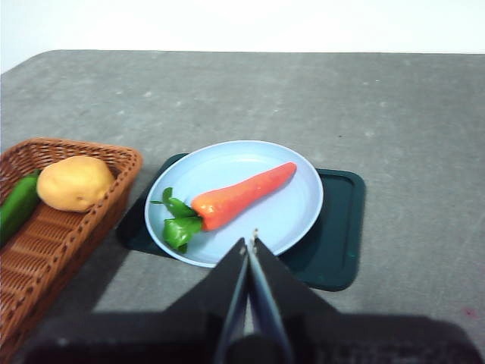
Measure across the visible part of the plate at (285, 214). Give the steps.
True size ≈ 19.4 cm
Opposite edges: (144, 218), (321, 185)
Apparent size = √((321 - 144)² + (218 - 185)²) = 180 px
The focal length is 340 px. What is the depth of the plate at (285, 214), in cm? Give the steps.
Depth = focal length × true size / apparent size = 340 × 19.4 / 180 = 36.6 cm
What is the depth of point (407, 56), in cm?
64.7
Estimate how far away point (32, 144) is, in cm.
45.4
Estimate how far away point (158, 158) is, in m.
0.500
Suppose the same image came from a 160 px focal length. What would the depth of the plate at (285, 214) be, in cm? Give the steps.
Depth = focal length × true size / apparent size = 160 × 19.4 / 180 = 17.2 cm
